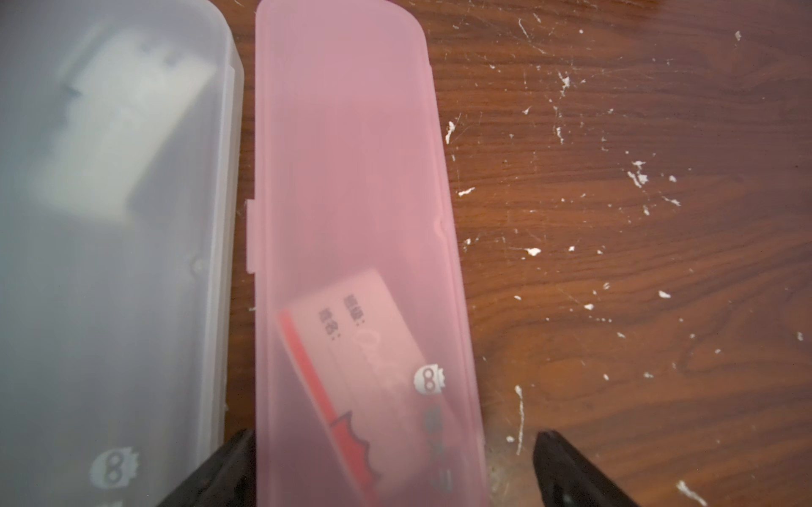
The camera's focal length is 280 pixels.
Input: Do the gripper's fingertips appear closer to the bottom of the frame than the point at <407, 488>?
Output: no
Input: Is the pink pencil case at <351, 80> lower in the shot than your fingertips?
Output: no
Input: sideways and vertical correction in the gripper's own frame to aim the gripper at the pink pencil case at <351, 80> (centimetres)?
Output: 2.4 cm left; 10.3 cm up
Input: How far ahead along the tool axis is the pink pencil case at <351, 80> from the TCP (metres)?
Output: 0.087 m
